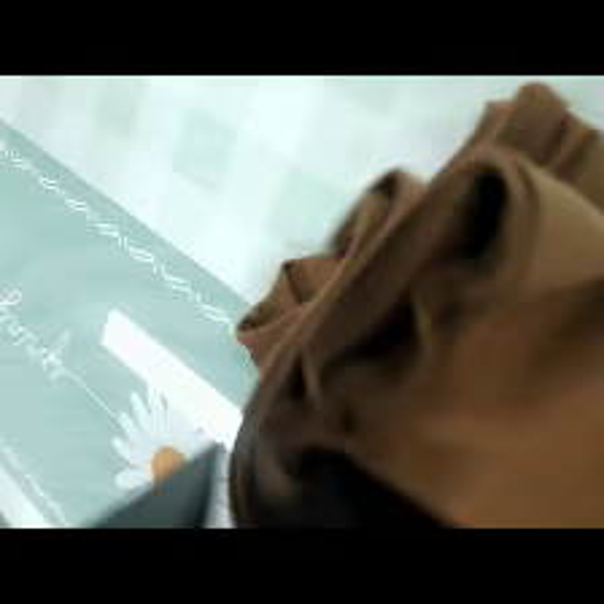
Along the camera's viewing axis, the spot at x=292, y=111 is 31.6 cm out.
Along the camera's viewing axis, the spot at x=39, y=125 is 45.8 cm out.
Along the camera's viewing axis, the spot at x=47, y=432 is 50.0 cm out.
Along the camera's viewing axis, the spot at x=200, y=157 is 36.1 cm out.
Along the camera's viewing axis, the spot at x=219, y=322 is 37.3 cm out.
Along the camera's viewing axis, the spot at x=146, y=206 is 39.9 cm out.
